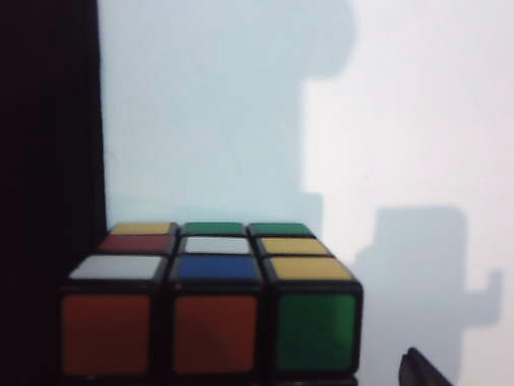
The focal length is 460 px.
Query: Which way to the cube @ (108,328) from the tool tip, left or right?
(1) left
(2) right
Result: (1) left
